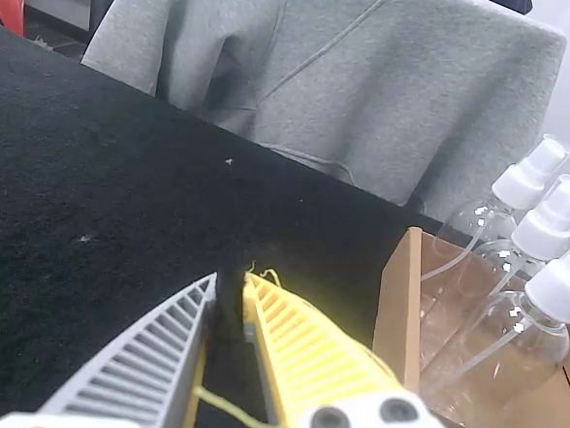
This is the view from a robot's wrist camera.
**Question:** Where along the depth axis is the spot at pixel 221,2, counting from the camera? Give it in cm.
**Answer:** 48.8

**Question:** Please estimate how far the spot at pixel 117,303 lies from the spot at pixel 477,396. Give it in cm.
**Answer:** 23.2

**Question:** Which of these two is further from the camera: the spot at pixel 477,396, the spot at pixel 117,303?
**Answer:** spot at pixel 477,396

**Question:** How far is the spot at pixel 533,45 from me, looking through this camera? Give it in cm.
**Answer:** 47.4

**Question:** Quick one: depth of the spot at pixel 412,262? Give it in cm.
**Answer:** 26.8

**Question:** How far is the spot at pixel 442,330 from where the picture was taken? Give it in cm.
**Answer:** 32.3

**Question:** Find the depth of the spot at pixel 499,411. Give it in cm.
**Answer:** 28.8

